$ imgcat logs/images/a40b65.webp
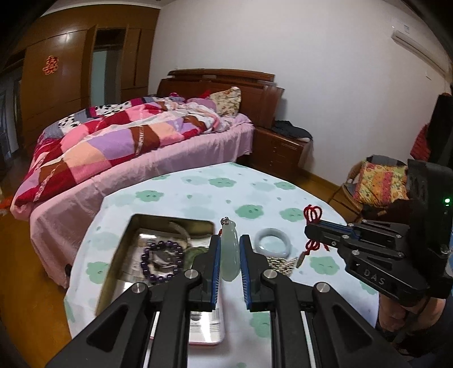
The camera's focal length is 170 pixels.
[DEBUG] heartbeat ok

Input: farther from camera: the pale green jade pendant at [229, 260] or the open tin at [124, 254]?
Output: the open tin
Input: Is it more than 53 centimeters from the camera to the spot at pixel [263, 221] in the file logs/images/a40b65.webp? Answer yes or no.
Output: no
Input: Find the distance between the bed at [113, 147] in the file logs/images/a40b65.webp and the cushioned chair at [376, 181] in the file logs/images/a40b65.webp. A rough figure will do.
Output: 159 centimeters
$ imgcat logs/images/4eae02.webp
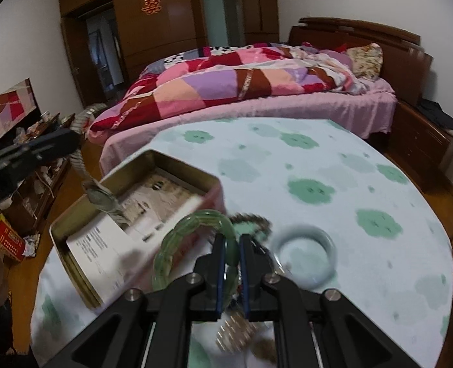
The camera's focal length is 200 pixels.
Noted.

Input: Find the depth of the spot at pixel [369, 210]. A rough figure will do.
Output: 21 centimeters
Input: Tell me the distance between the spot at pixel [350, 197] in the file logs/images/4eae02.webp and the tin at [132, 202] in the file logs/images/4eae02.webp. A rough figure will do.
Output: 31 centimeters
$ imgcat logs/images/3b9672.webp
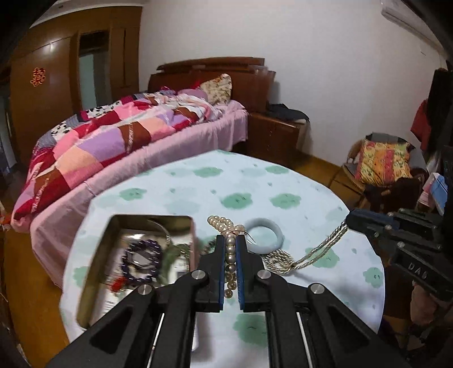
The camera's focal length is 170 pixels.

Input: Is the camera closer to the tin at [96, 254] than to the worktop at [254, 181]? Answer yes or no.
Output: yes
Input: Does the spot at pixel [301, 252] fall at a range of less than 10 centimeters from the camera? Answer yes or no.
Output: no
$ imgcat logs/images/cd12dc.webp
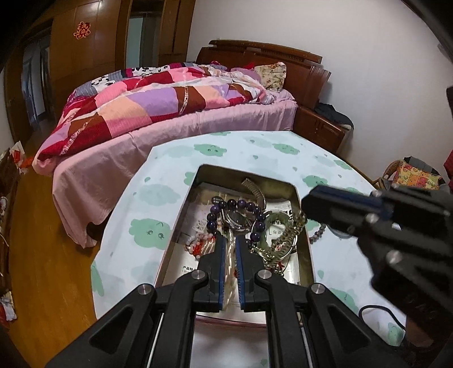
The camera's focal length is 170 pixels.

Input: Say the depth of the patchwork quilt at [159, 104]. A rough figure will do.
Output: 71 centimeters
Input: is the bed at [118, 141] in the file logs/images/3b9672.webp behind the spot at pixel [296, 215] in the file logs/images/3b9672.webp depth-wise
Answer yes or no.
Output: yes
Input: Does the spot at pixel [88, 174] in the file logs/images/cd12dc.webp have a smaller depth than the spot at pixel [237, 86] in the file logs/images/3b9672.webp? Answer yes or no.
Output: yes
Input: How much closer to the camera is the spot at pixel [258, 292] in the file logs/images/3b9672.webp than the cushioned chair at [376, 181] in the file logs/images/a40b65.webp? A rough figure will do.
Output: 78 centimeters
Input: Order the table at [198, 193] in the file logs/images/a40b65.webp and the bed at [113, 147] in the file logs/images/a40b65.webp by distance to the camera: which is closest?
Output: the table
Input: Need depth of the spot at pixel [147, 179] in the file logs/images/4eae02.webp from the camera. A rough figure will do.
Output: 30 centimeters
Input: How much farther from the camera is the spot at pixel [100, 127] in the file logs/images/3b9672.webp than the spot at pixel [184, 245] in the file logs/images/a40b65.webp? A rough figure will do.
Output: 53 centimeters
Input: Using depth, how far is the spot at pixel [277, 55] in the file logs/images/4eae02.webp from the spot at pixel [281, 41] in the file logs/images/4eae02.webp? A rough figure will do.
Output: 233 centimeters
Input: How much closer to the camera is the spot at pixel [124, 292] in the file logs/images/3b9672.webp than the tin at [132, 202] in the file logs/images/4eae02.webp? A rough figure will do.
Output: 8 centimeters
